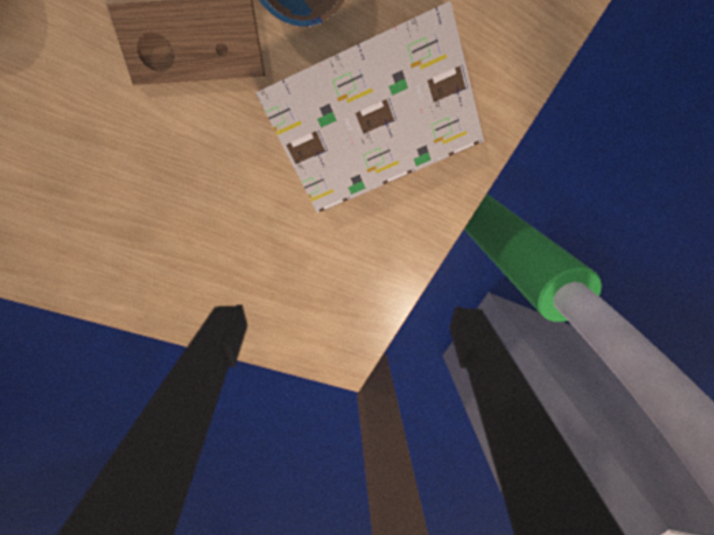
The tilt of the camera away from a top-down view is 30°.
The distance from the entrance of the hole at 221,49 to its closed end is 5 mm.
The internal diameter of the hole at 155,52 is 32 mm.
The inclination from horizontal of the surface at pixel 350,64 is 0°.
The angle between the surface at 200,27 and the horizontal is 0°.
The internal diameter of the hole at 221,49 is 11 mm.
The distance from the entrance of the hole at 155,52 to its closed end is 8 mm.
